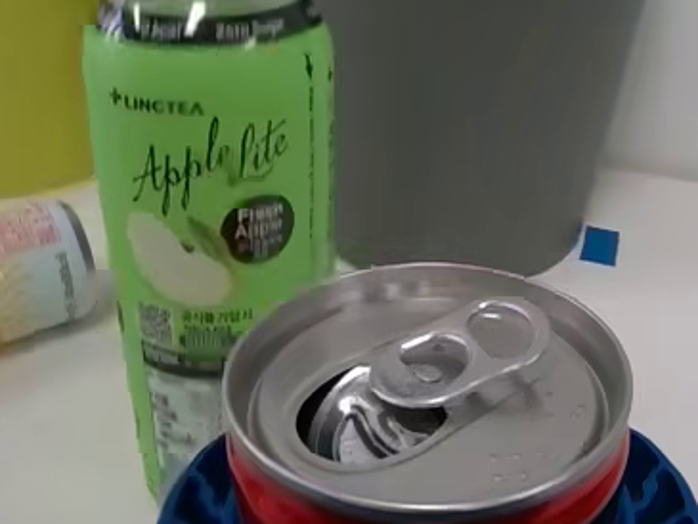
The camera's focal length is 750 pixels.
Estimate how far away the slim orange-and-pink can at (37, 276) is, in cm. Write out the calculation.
Actual size ≈ 5.5 cm
Endpoints: (37, 199), (37, 333)
Size in the image = 333 − 199 = 134 px
Distance = focal length × actual size ÷ size in the image = 750 × 5.5 ÷ 134 = 30.8 cm
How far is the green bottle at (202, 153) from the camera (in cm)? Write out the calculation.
Actual size ≈ 5.8 cm
Endpoints: (95, 165), (331, 139)
Size in the image = √((331 − 95)² + (165 − 139)²) = 237 px
Distance = focal length × actual size ÷ size in the image = 750 × 5.8 ÷ 237 = 18.4 cm
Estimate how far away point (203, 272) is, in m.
0.187
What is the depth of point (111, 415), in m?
0.280
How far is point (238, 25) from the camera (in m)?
0.169
